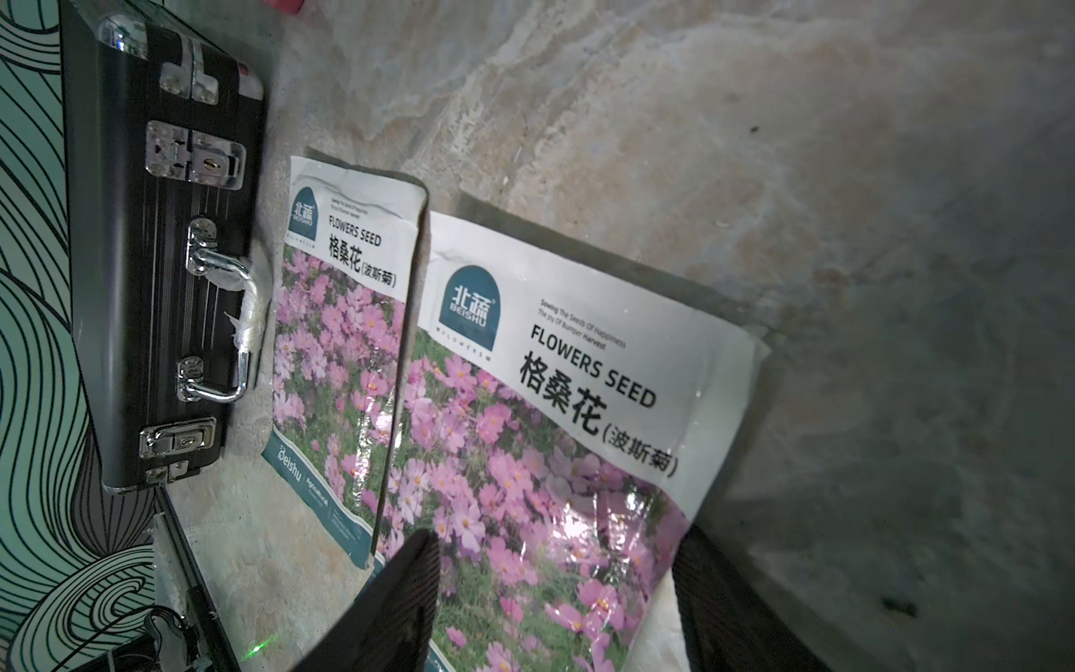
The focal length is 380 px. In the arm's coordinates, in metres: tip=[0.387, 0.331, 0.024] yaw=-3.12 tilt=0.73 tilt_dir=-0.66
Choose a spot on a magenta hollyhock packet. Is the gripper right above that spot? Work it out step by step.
Magenta hollyhock packet: at (353, 215)
Where the gripper would land: (580, 521)
Offset right in the image ≈ -0.115 m
Offset up in the image ≈ 0.096 m
Image right, in the arm's axes = (cos(yaw), sin(yaw)) = (cos(-3.12), sin(-3.12)) = (-1.000, -0.022)
Image up, in the arm's axes = (-sin(yaw), cos(yaw)) = (0.022, -1.000)
Move = offset right * image right + offset up * image up = -0.115 * (-1.000, -0.022) + 0.096 * (0.022, -1.000) = (0.117, -0.093) m
Goal = tip + move = (0.387, 0.331) + (0.117, -0.093) = (0.504, 0.238) m
Distance to move = sqrt(0.117^2 + (-0.093)^2) = 0.149 m
Lined up (within 0.02 m)? 0.149 >= 0.02, so no
